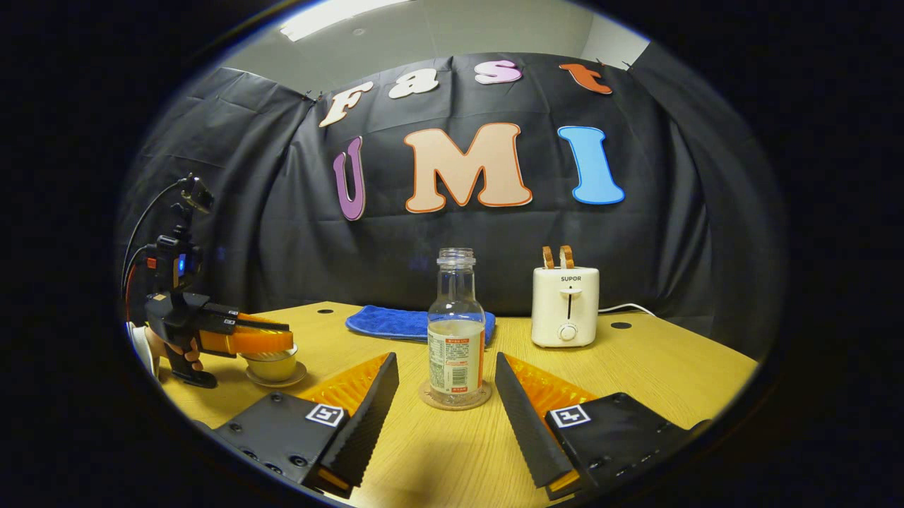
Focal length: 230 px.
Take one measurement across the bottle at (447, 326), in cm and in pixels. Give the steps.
True size ≈ 5.5 cm
Edge pixels: (428, 326), (484, 327)
Size in the image = √((484 - 428)² + (327 - 326)²) = 56 px
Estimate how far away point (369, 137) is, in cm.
74.5
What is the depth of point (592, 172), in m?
0.513
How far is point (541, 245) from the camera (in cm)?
58.1
